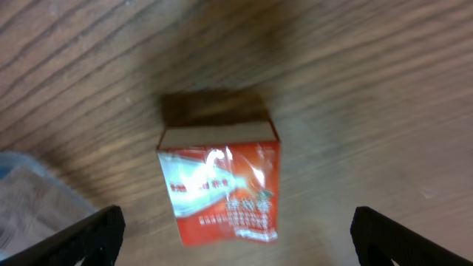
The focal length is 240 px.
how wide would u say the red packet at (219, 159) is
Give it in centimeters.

It measures about 7 cm.

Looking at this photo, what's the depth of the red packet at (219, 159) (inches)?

Estimated at 5 in.

